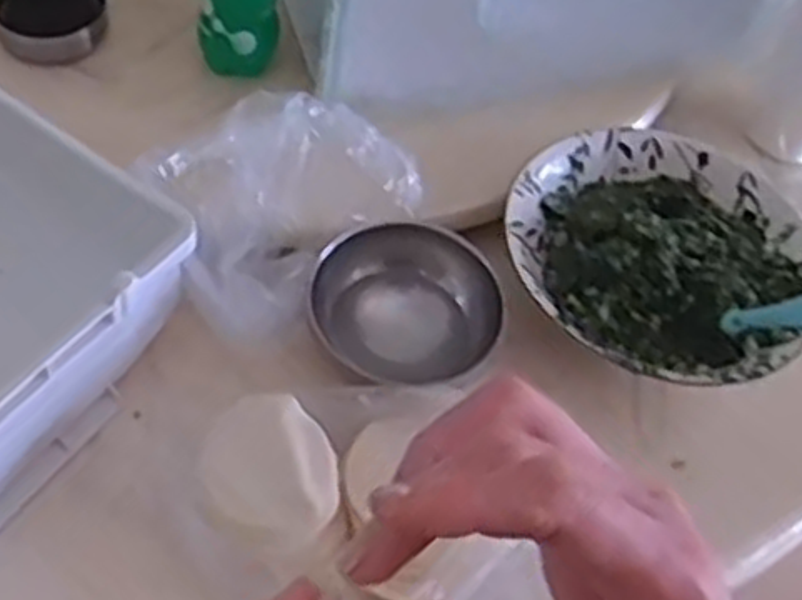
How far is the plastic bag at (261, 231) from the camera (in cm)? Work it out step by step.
Edges: (188, 295), (414, 160)
True size ≈ 17.4 cm
Size in pixels = √((414 − 188)² + (295 − 160)²) = 263 px
Focal length ≈ 1090 px
Depth = focal length × true size / size in pixels = 1090 × 17.4 / 263 = 72.1 cm
